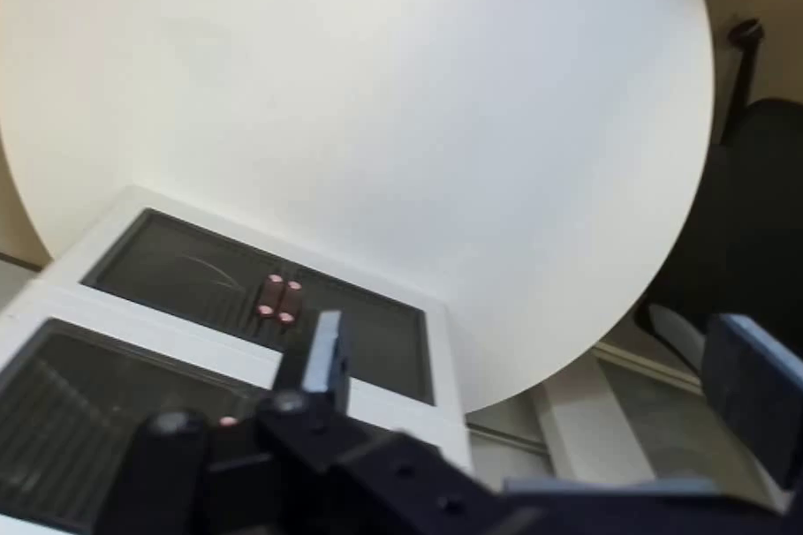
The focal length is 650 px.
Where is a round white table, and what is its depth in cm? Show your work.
Pixel: (366, 78)
Edges: (12, 178), (699, 178)
Size in pixels = 699 - 12 = 687 px
Real size: about 91.0 cm
Depth = focal length * real size / size in pixels = 650 * 91.0 / 687 = 86.1 cm
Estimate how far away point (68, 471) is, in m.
0.465
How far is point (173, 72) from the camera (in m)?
0.797
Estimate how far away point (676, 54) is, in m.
0.786
